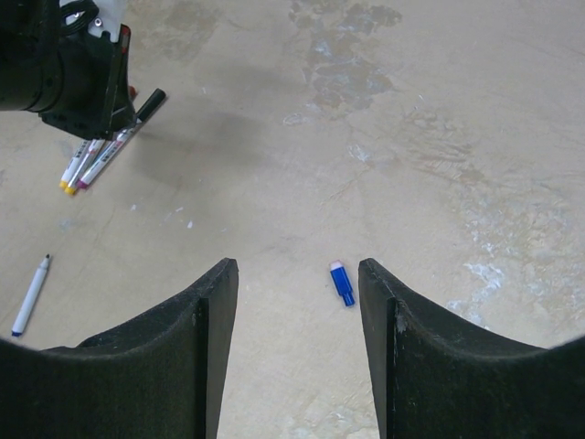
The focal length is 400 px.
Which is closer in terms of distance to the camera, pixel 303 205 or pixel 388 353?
pixel 388 353

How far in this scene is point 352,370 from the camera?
327 millimetres

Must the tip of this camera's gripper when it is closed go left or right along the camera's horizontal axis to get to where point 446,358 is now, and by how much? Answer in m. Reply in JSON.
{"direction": "right", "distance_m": 0.022}

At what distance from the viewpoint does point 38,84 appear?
268mm

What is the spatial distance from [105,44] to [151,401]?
0.322 meters

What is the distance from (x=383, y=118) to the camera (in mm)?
388

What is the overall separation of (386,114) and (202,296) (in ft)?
1.093

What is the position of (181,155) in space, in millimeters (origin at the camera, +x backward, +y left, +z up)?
(-428, 119, 68)

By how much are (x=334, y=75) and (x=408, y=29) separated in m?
0.091

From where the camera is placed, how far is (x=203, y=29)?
47.4 centimetres

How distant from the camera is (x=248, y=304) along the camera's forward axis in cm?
36.4

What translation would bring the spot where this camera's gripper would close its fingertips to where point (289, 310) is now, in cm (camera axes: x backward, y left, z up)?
(-20.5, 0.5, -6.4)

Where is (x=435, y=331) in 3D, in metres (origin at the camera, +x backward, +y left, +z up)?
(-0.079, -0.029, -0.023)

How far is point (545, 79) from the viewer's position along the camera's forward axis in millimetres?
363

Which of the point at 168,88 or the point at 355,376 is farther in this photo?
the point at 168,88

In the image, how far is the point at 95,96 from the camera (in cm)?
32.4

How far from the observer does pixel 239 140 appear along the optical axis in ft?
1.371

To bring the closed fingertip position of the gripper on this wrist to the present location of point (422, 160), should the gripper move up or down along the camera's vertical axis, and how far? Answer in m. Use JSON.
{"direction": "up", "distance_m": 0.073}

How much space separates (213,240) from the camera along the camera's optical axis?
1.282 ft

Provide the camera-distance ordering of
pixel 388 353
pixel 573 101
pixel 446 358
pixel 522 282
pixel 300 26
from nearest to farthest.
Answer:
pixel 446 358, pixel 388 353, pixel 522 282, pixel 573 101, pixel 300 26

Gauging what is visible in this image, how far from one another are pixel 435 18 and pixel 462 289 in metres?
0.281

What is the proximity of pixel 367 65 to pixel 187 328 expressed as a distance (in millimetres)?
386

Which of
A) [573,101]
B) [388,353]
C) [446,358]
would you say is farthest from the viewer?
[573,101]

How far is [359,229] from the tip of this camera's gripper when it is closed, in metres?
0.220

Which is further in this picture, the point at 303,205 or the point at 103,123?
the point at 303,205

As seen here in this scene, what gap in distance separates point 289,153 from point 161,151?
0.145 metres

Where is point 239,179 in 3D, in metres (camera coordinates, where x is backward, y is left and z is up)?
(-0.404, 0.054, 0.040)
